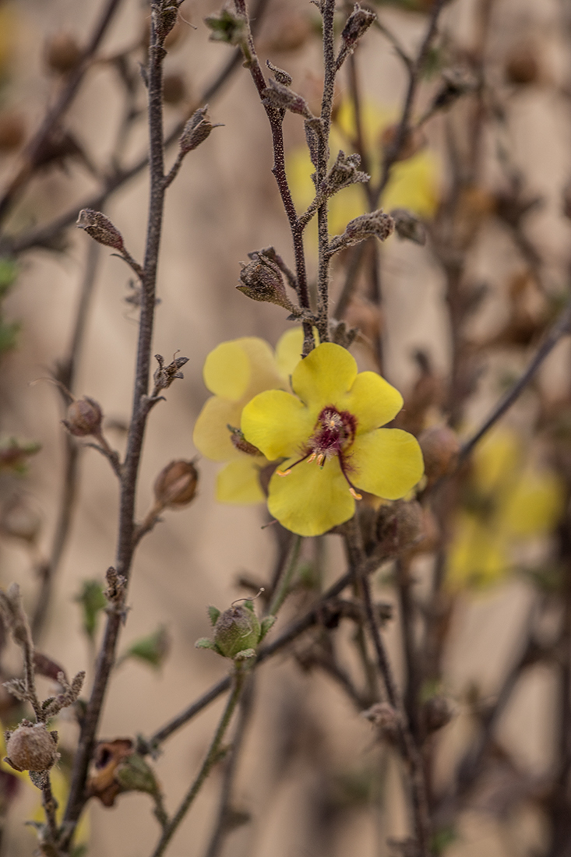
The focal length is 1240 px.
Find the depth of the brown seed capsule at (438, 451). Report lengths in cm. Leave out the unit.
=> 20.9
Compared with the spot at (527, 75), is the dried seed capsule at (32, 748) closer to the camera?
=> yep
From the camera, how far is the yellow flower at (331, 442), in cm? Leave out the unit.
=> 19.3
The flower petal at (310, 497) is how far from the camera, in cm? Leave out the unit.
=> 18.8
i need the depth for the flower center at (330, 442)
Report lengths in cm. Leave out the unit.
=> 19.3
